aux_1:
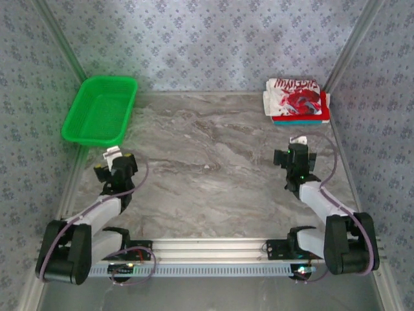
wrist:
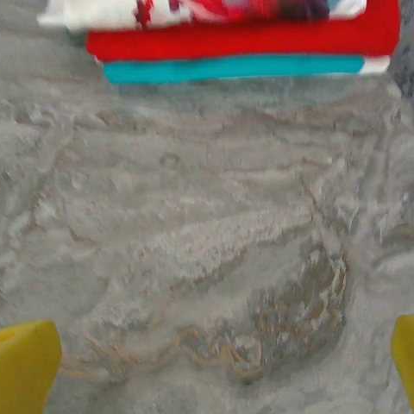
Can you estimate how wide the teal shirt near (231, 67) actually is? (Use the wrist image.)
17 millimeters

